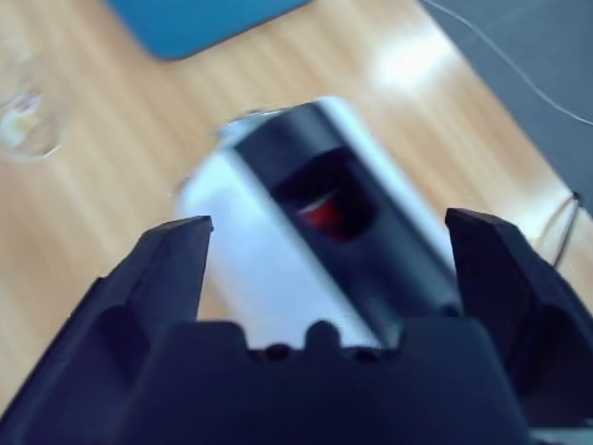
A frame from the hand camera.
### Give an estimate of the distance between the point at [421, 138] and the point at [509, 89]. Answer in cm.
About 131.4 cm.

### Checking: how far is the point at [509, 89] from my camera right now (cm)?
About 144.9 cm.

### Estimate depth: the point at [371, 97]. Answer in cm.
About 43.1 cm.

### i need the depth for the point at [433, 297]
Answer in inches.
About 5.7 in.

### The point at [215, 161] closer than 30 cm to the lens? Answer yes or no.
Yes.

